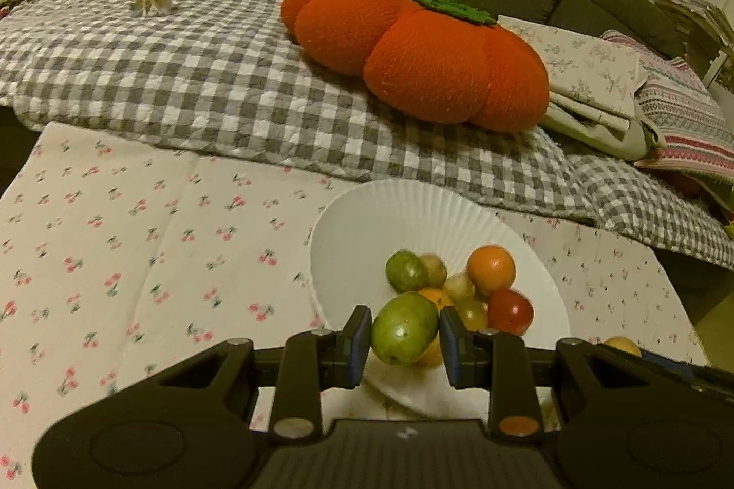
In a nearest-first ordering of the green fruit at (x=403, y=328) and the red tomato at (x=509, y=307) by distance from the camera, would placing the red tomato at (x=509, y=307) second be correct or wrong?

Correct

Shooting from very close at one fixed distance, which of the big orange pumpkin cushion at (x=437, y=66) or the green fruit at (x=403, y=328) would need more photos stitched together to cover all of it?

The big orange pumpkin cushion

